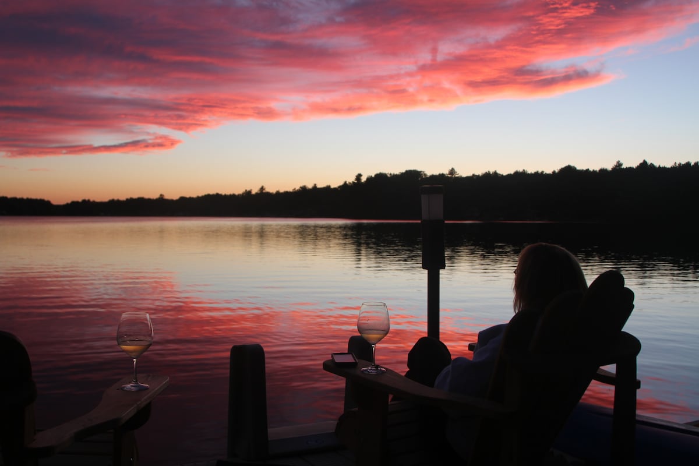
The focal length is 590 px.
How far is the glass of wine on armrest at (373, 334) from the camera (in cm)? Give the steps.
Opposite edges: (373, 301), (373, 374)
Real span: about 36.2 cm
Span in pixels = 374 - 301 = 73 px
Depth = focal length * real span / span in pixels = 590 * 36.2 / 73 = 292.6 cm
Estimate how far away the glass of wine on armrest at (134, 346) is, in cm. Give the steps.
Opposite edges: (134, 311), (134, 391)
Real span: about 35.6 cm
Span in pixels = 391 - 311 = 80 px
Depth = focal length * real span / span in pixels = 590 * 35.6 / 80 = 262.6 cm
